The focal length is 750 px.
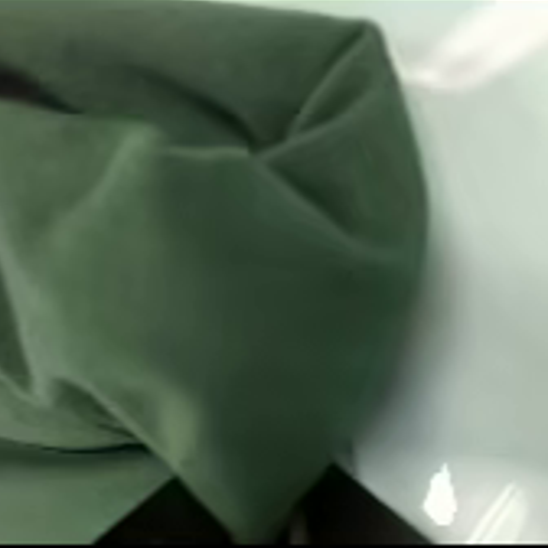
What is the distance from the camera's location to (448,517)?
148mm

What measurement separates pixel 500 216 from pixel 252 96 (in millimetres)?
51

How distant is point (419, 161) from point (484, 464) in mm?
58

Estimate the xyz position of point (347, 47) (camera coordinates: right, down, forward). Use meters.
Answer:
(0.012, -0.039, 0.130)

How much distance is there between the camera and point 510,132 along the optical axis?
114mm

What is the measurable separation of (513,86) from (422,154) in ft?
0.07

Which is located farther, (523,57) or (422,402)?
(422,402)

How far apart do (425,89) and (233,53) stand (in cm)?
3.8

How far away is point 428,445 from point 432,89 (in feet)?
0.22

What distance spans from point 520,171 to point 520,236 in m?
0.01

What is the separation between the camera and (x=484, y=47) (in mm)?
112

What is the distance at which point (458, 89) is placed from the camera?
0.12m

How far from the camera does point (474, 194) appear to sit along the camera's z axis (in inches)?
4.81

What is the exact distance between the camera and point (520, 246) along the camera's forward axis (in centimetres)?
12.0

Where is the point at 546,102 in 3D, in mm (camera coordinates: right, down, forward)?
(39, -24, 109)

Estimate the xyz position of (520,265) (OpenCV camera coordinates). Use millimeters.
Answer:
(39, -1, 121)

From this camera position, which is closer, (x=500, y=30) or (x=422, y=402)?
(x=500, y=30)

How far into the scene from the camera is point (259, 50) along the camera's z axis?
13.8cm

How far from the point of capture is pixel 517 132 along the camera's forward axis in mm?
113

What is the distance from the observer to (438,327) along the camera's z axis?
0.14 metres
